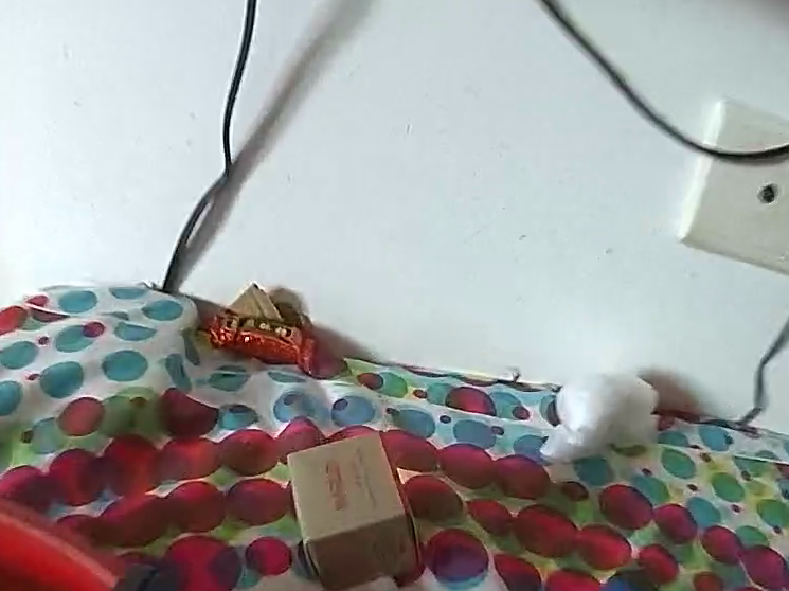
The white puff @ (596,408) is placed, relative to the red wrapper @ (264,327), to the right in this shot.
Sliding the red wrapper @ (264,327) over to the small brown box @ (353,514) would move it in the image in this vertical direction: down.
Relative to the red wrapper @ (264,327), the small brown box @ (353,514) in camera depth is closer.
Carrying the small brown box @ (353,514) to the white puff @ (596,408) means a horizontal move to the right in the frame.
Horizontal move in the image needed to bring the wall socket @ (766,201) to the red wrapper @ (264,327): left.
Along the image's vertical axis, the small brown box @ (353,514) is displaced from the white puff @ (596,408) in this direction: down.
